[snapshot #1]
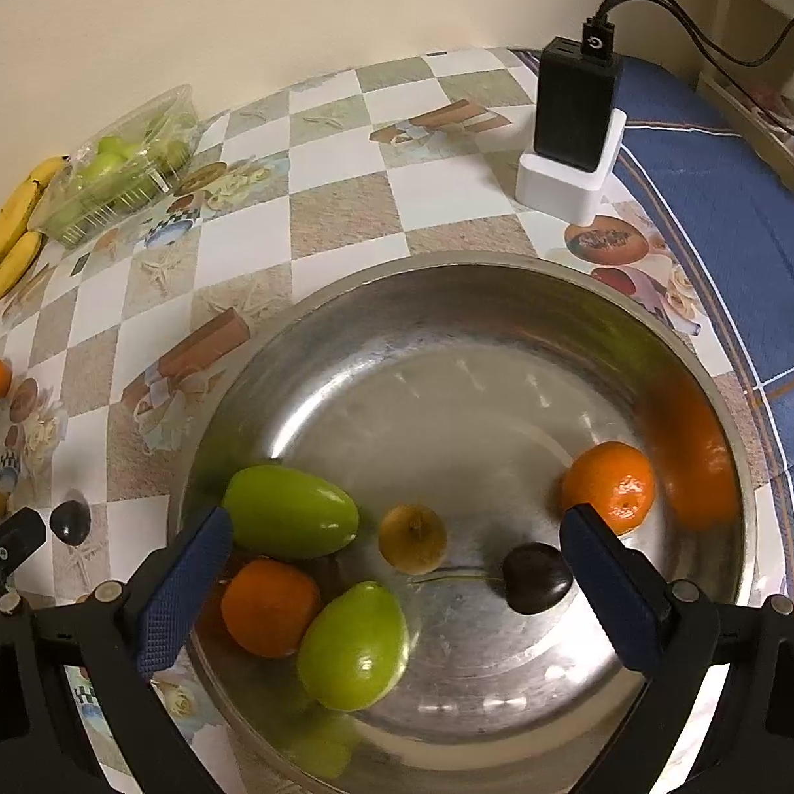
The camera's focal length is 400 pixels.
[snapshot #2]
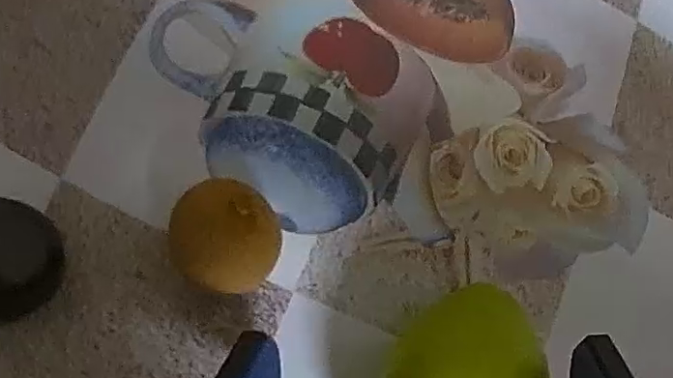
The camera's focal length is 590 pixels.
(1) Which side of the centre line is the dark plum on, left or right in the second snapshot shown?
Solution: Left.
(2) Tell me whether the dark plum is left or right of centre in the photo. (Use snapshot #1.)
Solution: Right.
